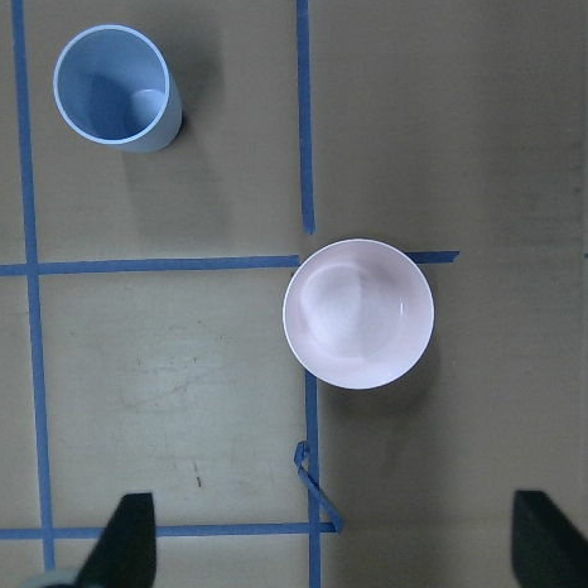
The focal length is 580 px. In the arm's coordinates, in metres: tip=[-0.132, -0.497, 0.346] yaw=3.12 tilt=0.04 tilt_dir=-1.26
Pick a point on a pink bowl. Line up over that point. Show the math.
Pink bowl: pixel (358, 312)
Where the gripper would land: (310, 324)
Error right in the picture: about 0.043 m
Error up in the picture: about 0.010 m
Picture right, in the arm's axes = (cos(yaw), sin(yaw)) = (cos(3.12), sin(3.12)) = (-1.000, 0.022)
Picture up, in the arm's axes = (-sin(yaw), cos(yaw)) = (-0.022, -1.000)
Move = error right * picture right + error up * picture up = 0.043 * (-1.000, 0.022) + 0.010 * (-0.022, -1.000) = (-0.043, -0.009) m
Goal = tip + move = (-0.132, -0.497) + (-0.043, -0.009) = (-0.175, -0.506) m
Length of the move = sqrt((-0.043)^2 + (-0.009)^2) = 0.044 m
Lined up before moving (within 0.02 m)? 0.044 >= 0.02, so no
